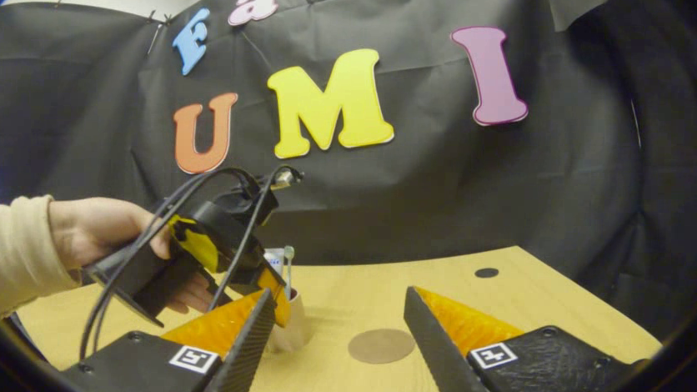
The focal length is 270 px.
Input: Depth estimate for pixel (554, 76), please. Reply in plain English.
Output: Approximately 46.2 cm.
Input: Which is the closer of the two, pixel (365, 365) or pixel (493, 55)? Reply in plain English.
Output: Pixel (365, 365), by the look of it.
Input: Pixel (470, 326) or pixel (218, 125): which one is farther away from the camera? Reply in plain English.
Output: Pixel (218, 125) is farther.
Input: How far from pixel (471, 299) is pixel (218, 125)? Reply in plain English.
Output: I'd say 91.5 cm.
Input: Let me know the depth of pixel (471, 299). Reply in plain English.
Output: Looks like 39.5 cm.
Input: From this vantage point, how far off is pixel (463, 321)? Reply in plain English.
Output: Approximately 10.2 cm.
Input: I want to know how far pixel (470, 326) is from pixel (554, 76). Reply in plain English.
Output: It comes to 72.1 cm.
